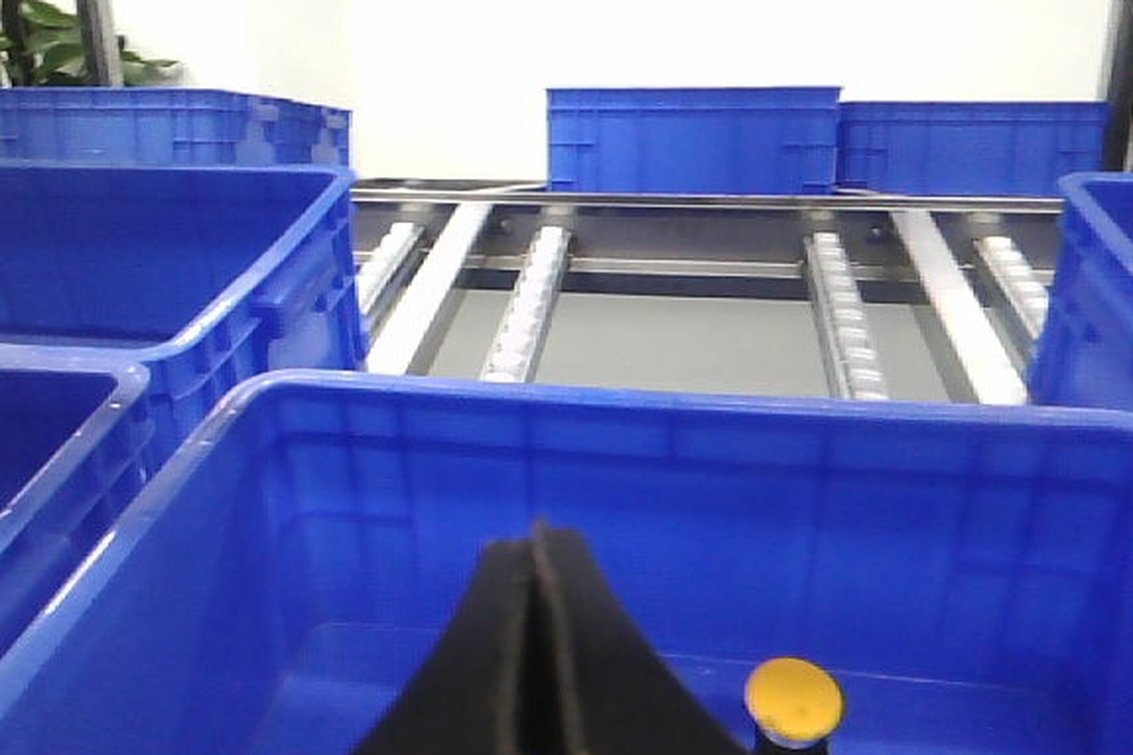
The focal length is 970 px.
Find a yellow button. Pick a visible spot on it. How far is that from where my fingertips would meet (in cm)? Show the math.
Where the fingertips would meet: at (539, 608), depth ~ 11.7 cm
Yellow button: at (793, 698), depth ~ 40.7 cm
Ahead = object depth - fingertip depth = 40.7 - 11.7 = 29.0 cm
Right of the fingertips ~ 11.3 cm
Down from the fingertips ~ 11.6 cm
Distance = sqrt(ahead**2 + right**2 + down**2) = sqrt(29.0**2 + 11.3**2 + 11.6**2) = 33.2 cm
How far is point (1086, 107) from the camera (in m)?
1.710
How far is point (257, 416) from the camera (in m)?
0.478
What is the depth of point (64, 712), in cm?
33.4
